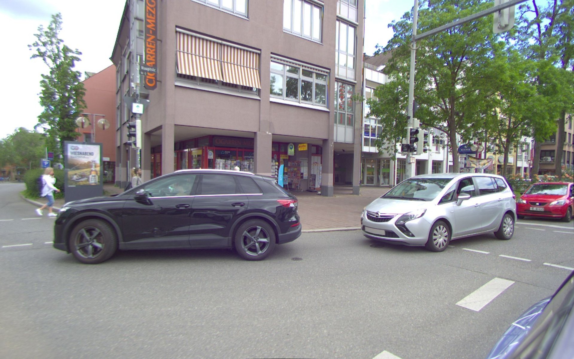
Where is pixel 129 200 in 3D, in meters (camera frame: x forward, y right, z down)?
(5.05, -2.62, 0.40)

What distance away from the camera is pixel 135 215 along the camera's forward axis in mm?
5085

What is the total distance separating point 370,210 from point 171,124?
912 centimetres

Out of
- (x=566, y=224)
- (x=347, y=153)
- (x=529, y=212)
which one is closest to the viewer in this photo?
(x=566, y=224)

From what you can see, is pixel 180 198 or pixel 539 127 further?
pixel 539 127

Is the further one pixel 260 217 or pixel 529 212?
pixel 529 212

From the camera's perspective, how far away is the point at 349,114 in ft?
62.6

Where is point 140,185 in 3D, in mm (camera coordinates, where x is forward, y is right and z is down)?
(5259, -2519, 156)

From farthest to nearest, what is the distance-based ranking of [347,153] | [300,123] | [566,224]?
[347,153]
[300,123]
[566,224]

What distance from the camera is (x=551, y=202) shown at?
1111cm

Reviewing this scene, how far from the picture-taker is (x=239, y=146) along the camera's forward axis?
1742cm

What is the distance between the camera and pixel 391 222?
6183mm

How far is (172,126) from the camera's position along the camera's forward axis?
1236 cm

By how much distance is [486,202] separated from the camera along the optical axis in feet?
22.7

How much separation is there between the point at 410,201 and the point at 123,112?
2552 cm

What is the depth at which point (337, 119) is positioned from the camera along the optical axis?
18.4 meters

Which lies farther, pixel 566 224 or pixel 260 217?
pixel 566 224

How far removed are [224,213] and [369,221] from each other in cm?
334

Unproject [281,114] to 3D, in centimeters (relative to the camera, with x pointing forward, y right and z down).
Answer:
(1555, -10, -312)

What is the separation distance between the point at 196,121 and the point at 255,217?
879cm

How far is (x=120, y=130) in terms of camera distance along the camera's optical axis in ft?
83.6

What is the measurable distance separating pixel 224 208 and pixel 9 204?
13421mm

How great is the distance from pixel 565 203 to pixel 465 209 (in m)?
7.55
